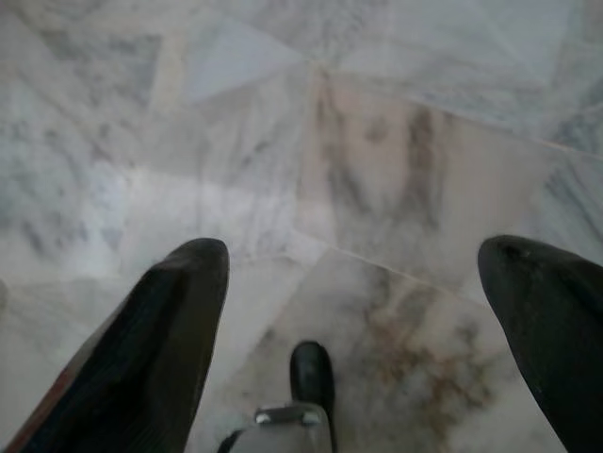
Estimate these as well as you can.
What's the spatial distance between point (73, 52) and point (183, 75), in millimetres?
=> 277
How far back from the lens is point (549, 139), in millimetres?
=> 692
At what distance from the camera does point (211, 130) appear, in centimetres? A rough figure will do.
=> 73
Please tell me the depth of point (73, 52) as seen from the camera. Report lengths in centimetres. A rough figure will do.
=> 83
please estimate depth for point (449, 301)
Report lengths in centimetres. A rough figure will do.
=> 65
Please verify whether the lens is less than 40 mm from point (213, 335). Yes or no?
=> no
